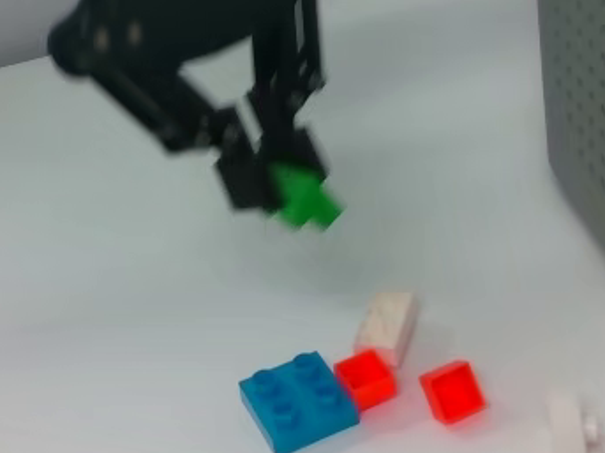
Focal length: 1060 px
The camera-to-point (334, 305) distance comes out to 42.4 cm.
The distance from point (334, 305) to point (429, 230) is 5.8 cm.
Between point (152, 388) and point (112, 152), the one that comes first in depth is point (152, 388).
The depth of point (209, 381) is 40.2 cm.
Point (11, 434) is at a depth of 39.6 cm.
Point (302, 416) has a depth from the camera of 36.7 cm.
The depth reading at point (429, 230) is 45.4 cm.
